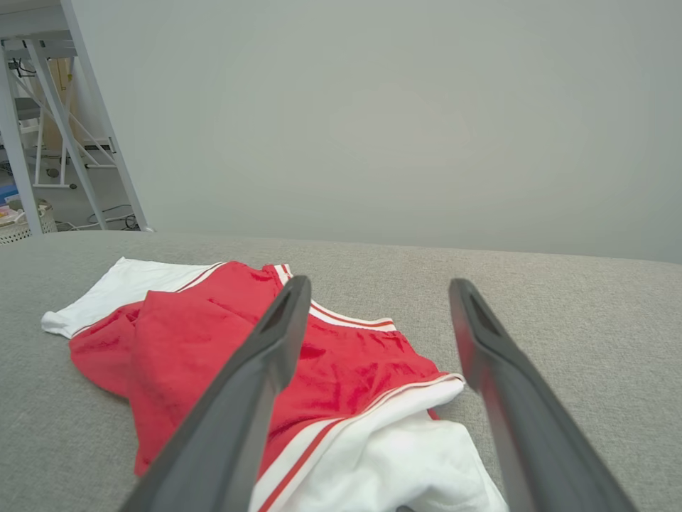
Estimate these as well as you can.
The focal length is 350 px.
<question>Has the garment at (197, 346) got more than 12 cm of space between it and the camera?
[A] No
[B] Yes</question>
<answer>B</answer>
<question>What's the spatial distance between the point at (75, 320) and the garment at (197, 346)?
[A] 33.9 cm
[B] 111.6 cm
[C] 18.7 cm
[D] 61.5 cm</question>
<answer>C</answer>
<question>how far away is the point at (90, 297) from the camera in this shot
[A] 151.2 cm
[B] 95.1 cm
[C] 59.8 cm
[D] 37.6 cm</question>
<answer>D</answer>
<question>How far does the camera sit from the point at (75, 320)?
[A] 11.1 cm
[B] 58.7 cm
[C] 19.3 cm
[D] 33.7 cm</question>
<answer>D</answer>
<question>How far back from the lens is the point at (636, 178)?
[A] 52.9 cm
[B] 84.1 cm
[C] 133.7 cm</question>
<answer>A</answer>
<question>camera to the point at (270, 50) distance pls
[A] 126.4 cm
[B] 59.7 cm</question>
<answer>B</answer>
